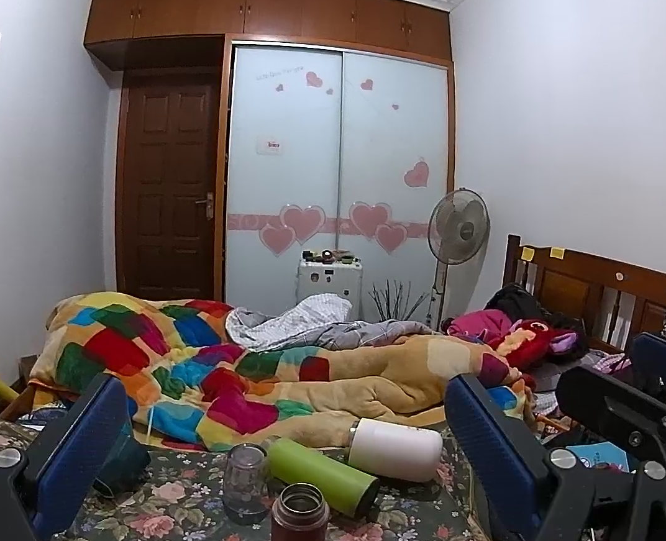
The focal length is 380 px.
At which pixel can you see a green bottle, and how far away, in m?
[323,476], 0.459 m

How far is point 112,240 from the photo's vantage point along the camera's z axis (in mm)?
2724

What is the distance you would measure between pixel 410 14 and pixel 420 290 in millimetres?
1980

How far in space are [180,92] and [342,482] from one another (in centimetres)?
302.5

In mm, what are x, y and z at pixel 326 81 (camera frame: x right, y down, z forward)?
(-16, -1221, 2271)

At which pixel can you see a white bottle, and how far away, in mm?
[395,449], 503 mm

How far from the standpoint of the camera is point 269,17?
2086mm

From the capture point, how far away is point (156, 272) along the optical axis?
9.331ft

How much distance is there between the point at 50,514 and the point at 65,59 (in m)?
2.61

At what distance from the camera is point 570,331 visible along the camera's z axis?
3.780 ft

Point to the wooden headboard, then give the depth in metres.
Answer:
(614, 291), 1.186 metres

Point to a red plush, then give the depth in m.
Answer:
(540, 333), 1.167 m

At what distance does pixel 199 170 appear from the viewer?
2.77 m

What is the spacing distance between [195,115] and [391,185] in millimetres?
1609

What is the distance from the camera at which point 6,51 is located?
3.446 feet

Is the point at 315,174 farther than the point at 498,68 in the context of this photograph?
Yes

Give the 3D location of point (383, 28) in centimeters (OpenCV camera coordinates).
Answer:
(39.2, -165.6, 224.2)

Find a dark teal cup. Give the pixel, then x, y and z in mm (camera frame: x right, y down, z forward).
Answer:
(123, 464), at (-281, 273, 422)

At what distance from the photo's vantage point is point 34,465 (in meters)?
0.07

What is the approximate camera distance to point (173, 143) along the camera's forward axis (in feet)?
8.84

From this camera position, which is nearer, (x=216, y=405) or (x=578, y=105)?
(x=216, y=405)

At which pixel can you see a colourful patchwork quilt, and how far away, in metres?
(261, 365), 1.033 metres
